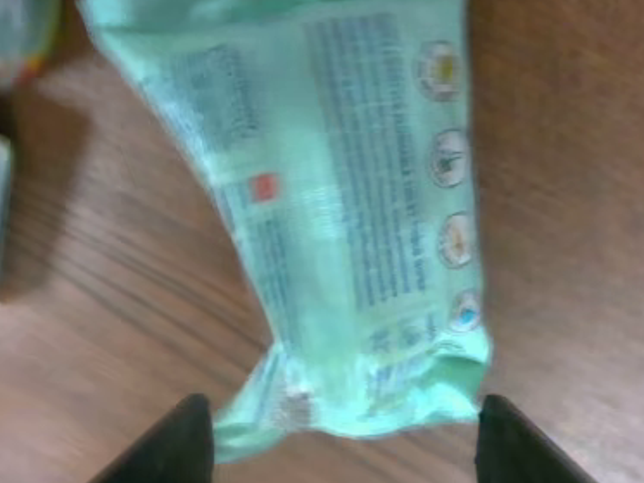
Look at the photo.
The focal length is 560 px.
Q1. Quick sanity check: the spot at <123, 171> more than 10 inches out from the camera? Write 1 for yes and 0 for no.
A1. 0

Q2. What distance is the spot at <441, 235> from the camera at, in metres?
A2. 0.13 metres

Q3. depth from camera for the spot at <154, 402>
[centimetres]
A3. 21 centimetres

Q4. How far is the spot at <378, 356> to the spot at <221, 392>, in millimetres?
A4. 89 millimetres

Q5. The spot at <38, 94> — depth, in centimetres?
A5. 18 centimetres

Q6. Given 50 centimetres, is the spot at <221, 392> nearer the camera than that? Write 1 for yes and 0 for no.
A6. 1

